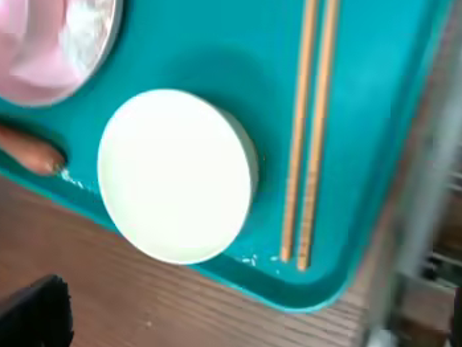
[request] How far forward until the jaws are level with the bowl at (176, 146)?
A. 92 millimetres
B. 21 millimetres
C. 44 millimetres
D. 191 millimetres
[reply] D
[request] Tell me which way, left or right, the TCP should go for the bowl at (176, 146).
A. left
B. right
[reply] A
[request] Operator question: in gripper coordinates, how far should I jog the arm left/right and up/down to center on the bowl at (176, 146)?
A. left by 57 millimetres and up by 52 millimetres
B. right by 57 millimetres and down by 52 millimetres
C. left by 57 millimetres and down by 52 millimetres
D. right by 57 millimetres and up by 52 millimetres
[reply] C
